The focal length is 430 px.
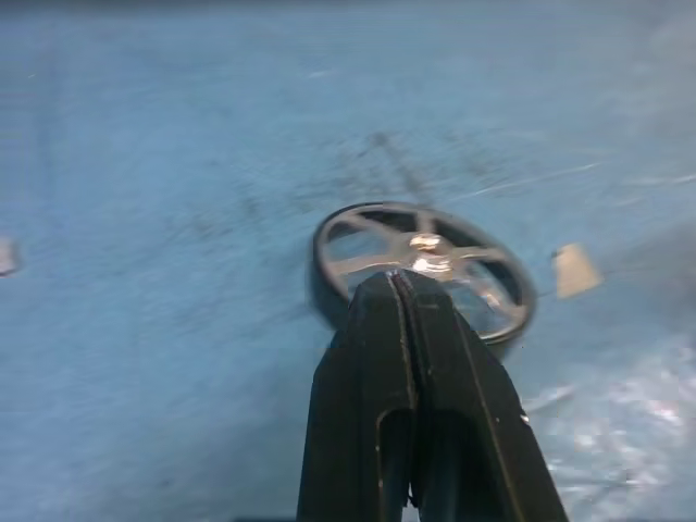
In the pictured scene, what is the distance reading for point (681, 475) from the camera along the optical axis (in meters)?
0.153

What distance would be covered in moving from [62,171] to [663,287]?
0.294 m

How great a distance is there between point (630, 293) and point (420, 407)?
188mm

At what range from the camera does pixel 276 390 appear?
15.0cm

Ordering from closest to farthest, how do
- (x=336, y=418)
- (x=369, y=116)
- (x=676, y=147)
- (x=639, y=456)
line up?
(x=336, y=418)
(x=639, y=456)
(x=369, y=116)
(x=676, y=147)

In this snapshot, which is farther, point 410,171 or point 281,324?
point 410,171

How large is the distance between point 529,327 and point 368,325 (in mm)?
131

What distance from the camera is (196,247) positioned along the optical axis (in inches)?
7.16

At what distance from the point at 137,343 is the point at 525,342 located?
0.151m

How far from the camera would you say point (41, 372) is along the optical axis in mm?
142

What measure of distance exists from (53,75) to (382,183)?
19.5 centimetres

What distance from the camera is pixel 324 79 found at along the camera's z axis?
27.4cm

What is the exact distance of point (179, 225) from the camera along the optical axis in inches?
7.39

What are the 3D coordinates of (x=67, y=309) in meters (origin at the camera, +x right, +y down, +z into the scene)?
(-0.104, 0.017, 0.156)

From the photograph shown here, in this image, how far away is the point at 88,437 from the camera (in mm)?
132

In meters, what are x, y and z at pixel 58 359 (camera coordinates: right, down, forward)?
(-0.100, 0.034, 0.145)

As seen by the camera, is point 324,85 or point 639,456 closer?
point 639,456

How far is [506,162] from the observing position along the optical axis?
250 mm

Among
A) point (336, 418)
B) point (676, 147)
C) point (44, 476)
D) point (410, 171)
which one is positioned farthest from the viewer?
point (676, 147)

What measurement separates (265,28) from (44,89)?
0.148m

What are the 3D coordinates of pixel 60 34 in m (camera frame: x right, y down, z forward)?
(-0.179, -0.142, 0.262)

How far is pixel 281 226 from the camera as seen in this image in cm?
19.6

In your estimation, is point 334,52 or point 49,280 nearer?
point 49,280
